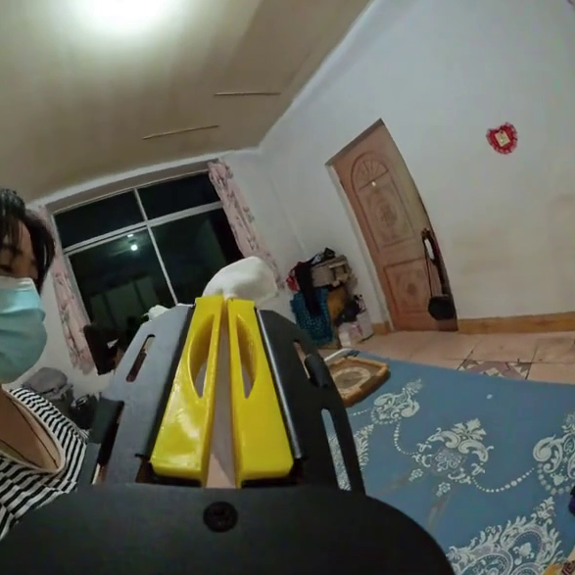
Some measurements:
between the point at (129,201) and the point at (167,84) which is further from camera Answer: point at (129,201)
I'd like the distance from the camera to the point at (41,377). (in feet) Just the number. Answer: 8.3
Check the photo: how much farther is the point at (165,169) than the point at (422,250)? (in feet) Just the number. Answer: 2.3
From this vantage point, how far off is the point at (190,119)? (in feet) Just the number. Answer: 11.0
How much distance separates the camera from the point at (375,215)? (in feet) Just the number. Answer: 12.4
Please compute the straight-line distance between the point at (129,201) and the point at (165,169). (in feet) Just the number. Answer: 2.6
Please compute the straight-line distance between the point at (375,215) and the point at (41,377). (in feet) Just the number. Answer: 16.9
